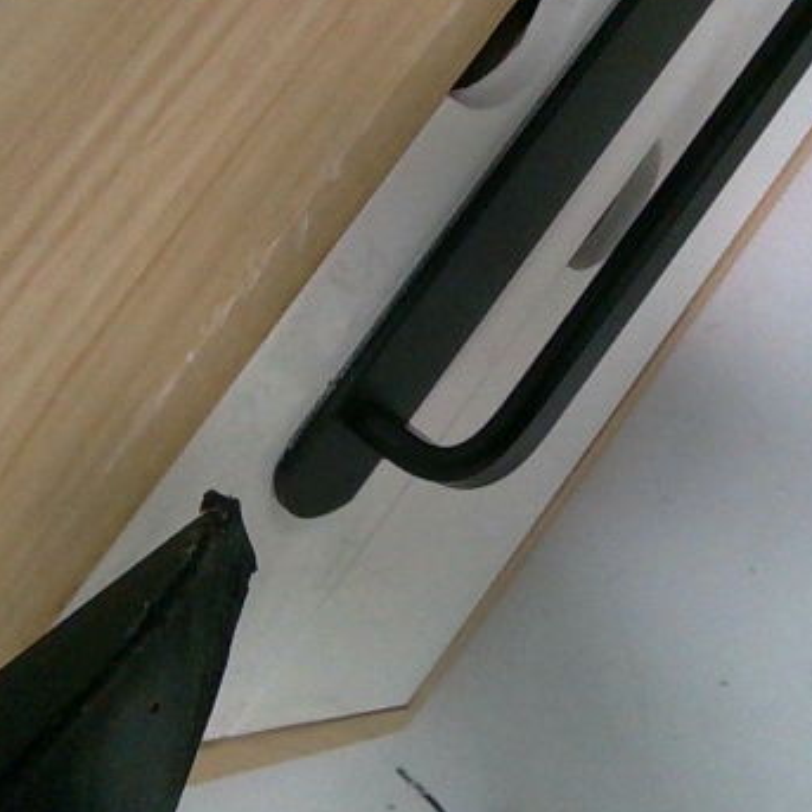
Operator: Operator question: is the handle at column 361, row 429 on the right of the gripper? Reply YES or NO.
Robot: NO
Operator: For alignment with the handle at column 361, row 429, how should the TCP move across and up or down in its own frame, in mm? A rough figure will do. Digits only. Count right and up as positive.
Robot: [-41, -41]
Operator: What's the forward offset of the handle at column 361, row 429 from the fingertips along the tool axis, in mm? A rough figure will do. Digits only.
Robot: 71
